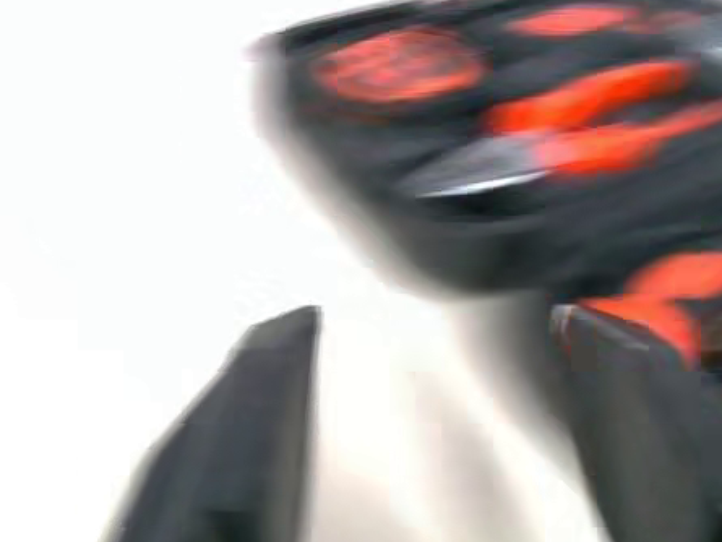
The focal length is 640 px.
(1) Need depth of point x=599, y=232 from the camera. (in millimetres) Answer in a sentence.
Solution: From the viewpoint of this photo, point x=599, y=232 is 164 mm away.
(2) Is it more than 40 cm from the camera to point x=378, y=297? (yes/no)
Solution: No
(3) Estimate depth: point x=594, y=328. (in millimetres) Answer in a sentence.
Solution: The distance between the lens and point x=594, y=328 is 91 mm.
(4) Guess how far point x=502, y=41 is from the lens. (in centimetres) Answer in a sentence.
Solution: From where the picture was taken, point x=502, y=41 is about 23.9 cm away.
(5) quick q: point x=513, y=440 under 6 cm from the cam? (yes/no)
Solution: No
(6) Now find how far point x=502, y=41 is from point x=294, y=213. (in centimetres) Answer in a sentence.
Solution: The segment joining point x=294, y=213 and point x=502, y=41 has a length of 11.4 cm.
